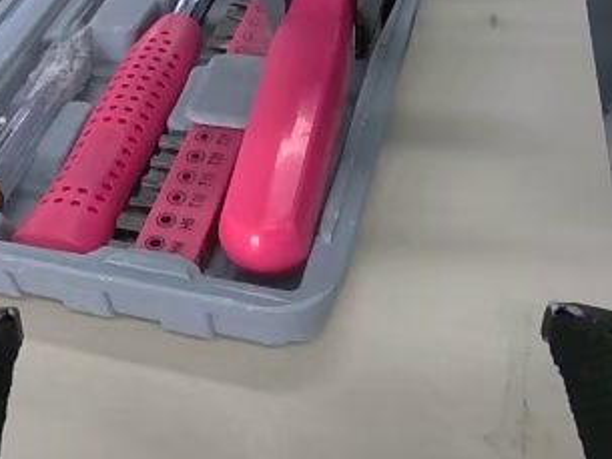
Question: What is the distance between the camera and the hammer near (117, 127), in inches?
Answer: I'd say 8.3 in.

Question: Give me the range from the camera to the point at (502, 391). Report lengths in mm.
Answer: Its depth is about 176 mm.

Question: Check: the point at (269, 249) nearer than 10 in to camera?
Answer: yes

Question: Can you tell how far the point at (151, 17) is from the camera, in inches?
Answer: Approximately 9.8 in.

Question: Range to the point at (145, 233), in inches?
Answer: Roughly 7.2 in from the viewpoint.

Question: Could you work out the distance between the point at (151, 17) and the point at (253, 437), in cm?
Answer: Estimated: 14.1 cm.

